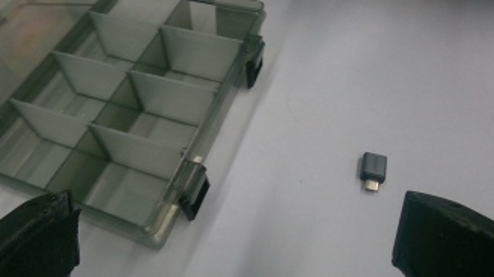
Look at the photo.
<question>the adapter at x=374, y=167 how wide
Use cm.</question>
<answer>1.7 centimetres</answer>
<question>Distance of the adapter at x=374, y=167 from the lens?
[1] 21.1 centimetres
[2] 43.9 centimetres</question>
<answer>1</answer>
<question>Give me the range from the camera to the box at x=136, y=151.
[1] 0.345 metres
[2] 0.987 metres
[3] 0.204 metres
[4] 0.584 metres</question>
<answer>3</answer>
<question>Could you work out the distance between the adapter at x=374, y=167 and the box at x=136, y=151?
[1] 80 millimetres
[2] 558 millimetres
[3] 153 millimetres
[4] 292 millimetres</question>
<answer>3</answer>
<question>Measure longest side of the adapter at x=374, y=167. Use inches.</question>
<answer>1.0 inches</answer>
